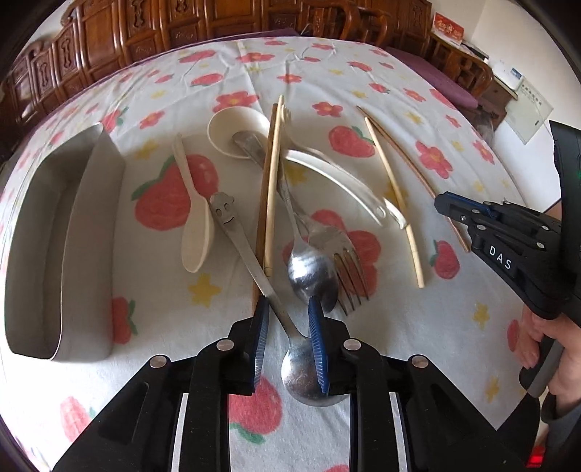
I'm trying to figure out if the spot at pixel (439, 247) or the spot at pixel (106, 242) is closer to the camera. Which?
In the depth comparison of the spot at pixel (439, 247) and the spot at pixel (106, 242), the closer one is the spot at pixel (106, 242).
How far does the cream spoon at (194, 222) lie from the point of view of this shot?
Looking through the camera, the cream spoon at (194, 222) is about 152 mm away.
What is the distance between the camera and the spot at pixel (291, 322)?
The camera sees the spot at pixel (291, 322) at a depth of 130 mm.
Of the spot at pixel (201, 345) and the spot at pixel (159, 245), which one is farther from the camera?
Checking the spot at pixel (159, 245) against the spot at pixel (201, 345), the farther from the camera turns out to be the spot at pixel (159, 245).
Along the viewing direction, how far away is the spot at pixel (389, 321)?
The spot at pixel (389, 321) has a depth from the camera of 135 mm.
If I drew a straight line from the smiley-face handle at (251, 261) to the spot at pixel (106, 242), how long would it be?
The straight-line distance between the smiley-face handle at (251, 261) and the spot at pixel (106, 242) is 120 mm.
